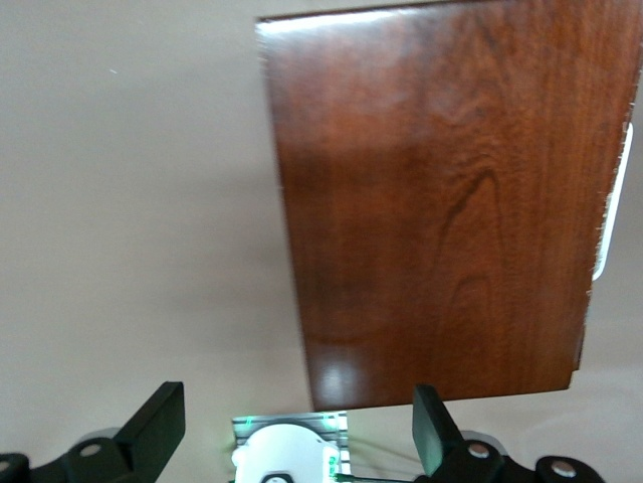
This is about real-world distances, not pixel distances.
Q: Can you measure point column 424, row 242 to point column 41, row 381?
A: My estimate is 26.1 in.
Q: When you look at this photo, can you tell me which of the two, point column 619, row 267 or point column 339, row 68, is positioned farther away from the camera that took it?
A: Point column 619, row 267 lies farther out.
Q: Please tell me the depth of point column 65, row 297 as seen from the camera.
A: The depth is 22.2 in.
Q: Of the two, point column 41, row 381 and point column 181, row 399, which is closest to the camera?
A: Point column 181, row 399.
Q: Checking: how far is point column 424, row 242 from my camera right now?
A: About 12.4 in.
